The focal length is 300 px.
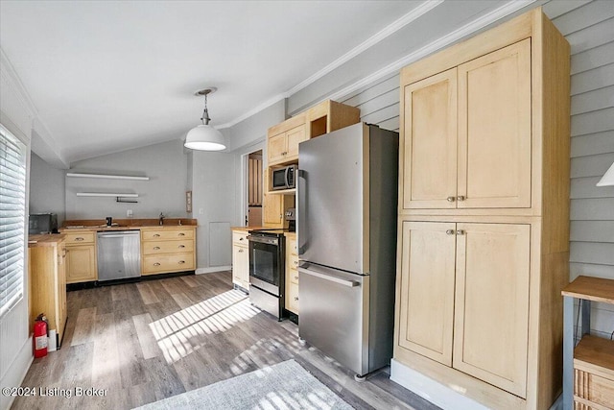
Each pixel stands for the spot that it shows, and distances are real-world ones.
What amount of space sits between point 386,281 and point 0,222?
102 inches

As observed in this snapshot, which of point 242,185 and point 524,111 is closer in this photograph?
point 524,111

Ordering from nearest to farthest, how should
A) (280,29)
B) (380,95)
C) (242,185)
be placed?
(280,29) < (380,95) < (242,185)

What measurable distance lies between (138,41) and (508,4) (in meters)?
2.47

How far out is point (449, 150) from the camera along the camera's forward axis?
1845 mm

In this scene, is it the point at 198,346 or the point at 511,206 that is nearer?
the point at 511,206

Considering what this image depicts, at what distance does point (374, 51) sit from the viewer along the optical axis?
2869 mm

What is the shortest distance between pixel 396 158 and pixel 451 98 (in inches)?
24.1

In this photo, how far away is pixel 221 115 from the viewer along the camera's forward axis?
4961 millimetres

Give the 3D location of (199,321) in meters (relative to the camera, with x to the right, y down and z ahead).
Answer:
(-1.20, 1.29, 3.36)

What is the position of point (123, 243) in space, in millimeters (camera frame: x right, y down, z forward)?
(-3046, 636, 5031)

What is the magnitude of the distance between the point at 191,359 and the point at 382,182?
2.10 metres

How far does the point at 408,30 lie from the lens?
2553 mm

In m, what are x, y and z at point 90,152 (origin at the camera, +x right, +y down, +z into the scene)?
(-3.60, -0.88, 5.05)

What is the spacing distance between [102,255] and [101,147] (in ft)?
5.73

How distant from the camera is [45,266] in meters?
2.62

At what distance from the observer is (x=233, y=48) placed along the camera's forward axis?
8.41 ft

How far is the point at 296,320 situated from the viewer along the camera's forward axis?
3.22m

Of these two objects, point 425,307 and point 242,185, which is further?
point 242,185

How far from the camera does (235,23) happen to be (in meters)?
2.19

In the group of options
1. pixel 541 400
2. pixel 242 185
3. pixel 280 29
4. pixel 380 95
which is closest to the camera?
pixel 541 400

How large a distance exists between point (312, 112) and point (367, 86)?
23.7 inches

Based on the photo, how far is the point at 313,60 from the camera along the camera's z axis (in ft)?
10.5
